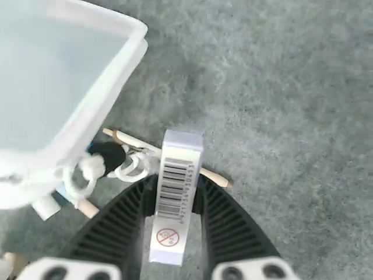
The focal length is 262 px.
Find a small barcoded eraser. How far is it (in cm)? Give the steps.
Location: (181, 154)
Endpoints: (156, 195), (193, 200)
Apparent span = √((193 - 156)² + (200 - 195)²) = 37 px
True span ≈ 1.7 cm
Depth = focal length × true span / apparent span = 262 × 1.7 / 37 = 12.0 cm
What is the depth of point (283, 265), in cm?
7.7
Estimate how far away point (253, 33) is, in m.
0.264
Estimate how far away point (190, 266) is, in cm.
28.6
